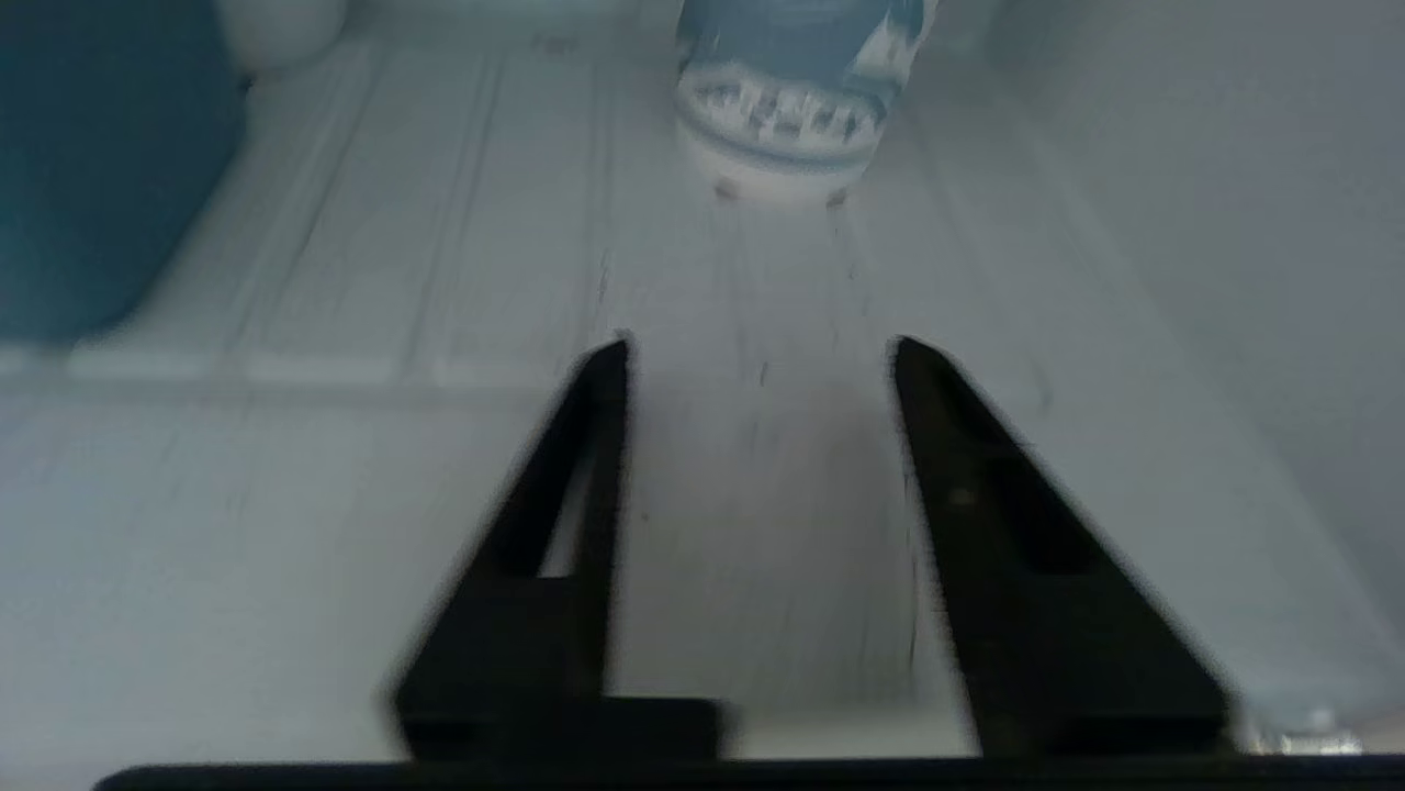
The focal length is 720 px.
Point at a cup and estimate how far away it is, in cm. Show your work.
Pixel: (797, 99)
Edge pixels: (675, 101), (894, 101)
Span in the image = 894 - 675 = 219 px
True span ≈ 5.2 cm
Distance = focal length * true span / span in the image = 720 * 5.2 / 219 = 17.1 cm
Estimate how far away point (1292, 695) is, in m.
0.118
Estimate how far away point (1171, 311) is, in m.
0.169
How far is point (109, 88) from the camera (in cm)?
11.5
